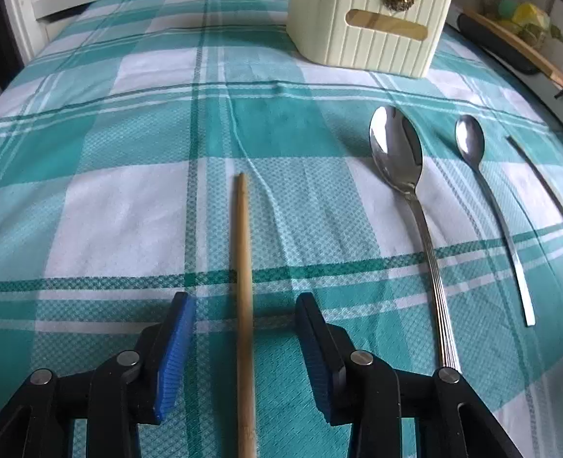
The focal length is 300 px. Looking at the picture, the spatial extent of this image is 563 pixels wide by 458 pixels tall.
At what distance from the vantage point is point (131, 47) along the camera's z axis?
275mm

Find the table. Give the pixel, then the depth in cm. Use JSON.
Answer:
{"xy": [128, 204], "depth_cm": 15.1}

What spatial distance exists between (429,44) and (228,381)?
0.355m

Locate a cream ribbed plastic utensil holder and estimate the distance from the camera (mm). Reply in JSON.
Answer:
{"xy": [366, 28], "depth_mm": 241}

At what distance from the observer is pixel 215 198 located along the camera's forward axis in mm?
160

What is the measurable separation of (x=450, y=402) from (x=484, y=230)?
15.5cm

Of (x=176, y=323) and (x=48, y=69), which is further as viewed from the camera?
(x=48, y=69)

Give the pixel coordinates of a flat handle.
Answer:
[507, 235]

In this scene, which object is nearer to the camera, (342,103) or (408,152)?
(408,152)

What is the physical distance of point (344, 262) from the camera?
148 mm

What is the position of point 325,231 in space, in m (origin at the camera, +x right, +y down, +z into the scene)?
(0.023, 0.002, 0.157)

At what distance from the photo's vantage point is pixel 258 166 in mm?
178

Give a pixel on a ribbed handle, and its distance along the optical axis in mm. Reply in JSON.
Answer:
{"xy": [415, 204], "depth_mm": 174}

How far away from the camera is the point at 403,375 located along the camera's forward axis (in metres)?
0.076

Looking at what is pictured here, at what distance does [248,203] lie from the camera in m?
0.161

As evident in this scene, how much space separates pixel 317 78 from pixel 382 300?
0.685ft

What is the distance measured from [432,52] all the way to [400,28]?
0.057 meters

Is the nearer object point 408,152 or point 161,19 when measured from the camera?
point 408,152

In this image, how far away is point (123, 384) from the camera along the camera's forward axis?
0.202ft

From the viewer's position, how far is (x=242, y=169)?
0.175m

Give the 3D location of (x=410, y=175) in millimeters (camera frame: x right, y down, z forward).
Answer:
(87, -34, 185)
